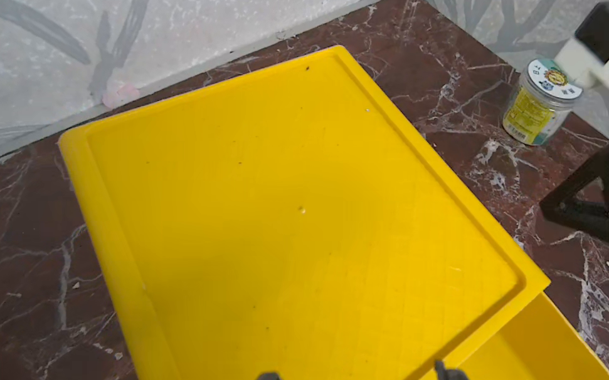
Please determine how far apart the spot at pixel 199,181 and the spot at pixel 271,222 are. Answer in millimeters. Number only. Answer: 45
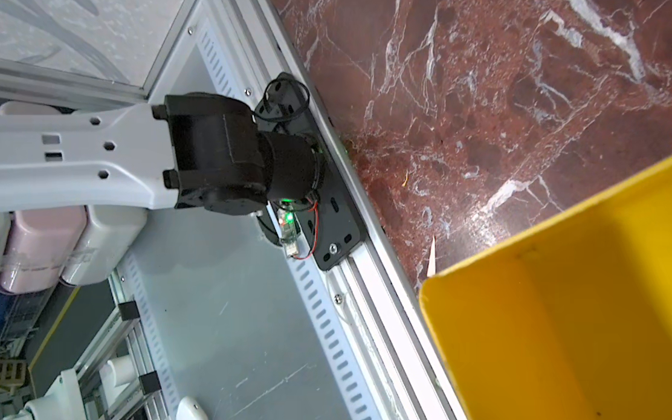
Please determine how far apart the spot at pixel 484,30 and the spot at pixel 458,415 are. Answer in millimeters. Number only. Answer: 296
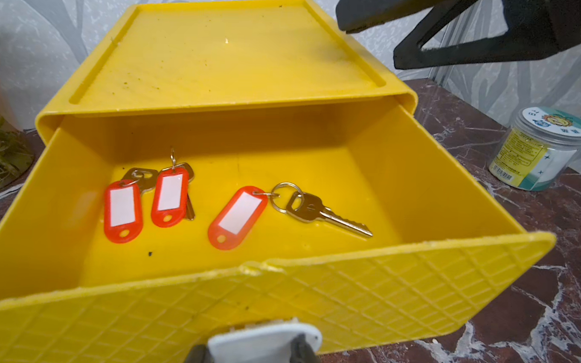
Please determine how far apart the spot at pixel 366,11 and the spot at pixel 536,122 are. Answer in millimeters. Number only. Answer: 418
